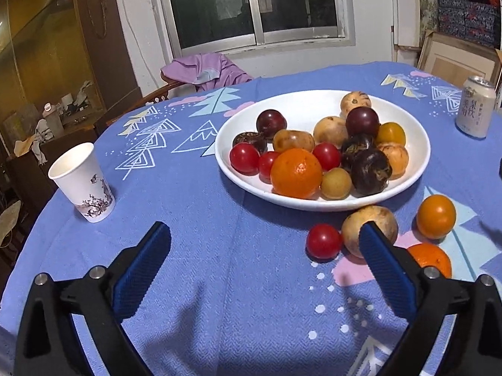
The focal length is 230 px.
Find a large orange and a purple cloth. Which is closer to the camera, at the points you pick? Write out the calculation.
Large orange: at (296, 176), depth: about 18.8 cm
Purple cloth: at (208, 71), depth: about 101.0 cm
Depths: 18.8 < 101.0
Closer to the camera: large orange
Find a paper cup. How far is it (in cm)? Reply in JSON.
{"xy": [76, 174], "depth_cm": 19.3}
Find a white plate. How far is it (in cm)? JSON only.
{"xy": [304, 108], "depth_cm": 35.8}
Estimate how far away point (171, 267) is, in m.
0.177
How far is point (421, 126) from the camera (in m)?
0.234
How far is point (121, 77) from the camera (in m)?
1.077
